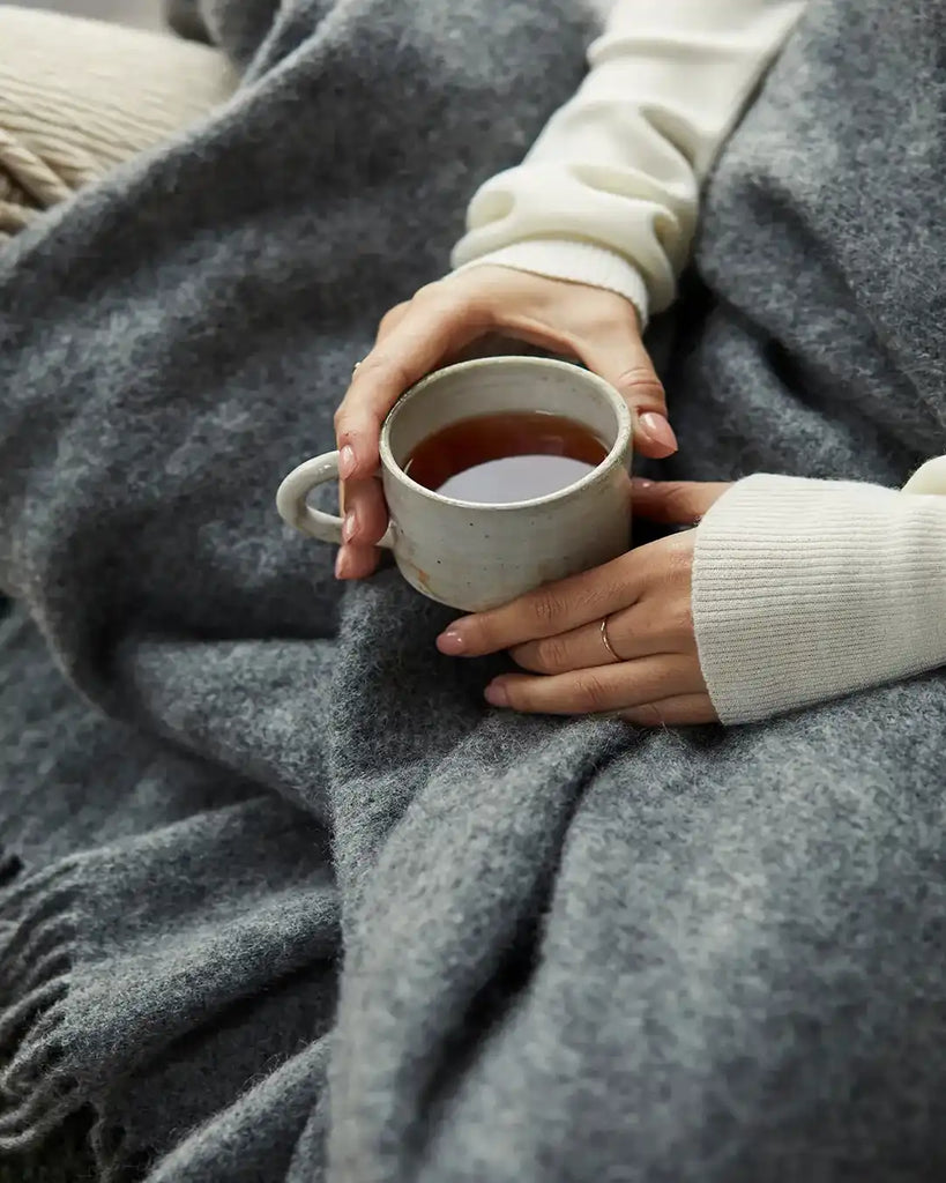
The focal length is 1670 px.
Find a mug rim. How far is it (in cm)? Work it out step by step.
Location: (504, 361)
Endpoints: (379, 444), (632, 425)
Size in pixels = √((632 − 379)² + (444 − 425)²) = 254 px
Physical size ≈ 8.3 cm
Distance = focal length × physical size / size in pixels = 1670 × 8.3 / 254 = 54.6 cm
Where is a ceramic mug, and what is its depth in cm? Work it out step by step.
Location: (490, 532)
Endpoints: (291, 525), (628, 456)
Size in pixels = √((628 − 291)² + (525 − 456)²) = 344 px
Physical size ≈ 11.5 cm
Distance = focal length × physical size / size in pixels = 1670 × 11.5 / 344 = 55.8 cm
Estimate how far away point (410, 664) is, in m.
0.603
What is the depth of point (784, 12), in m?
0.698
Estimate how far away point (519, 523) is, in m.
0.532
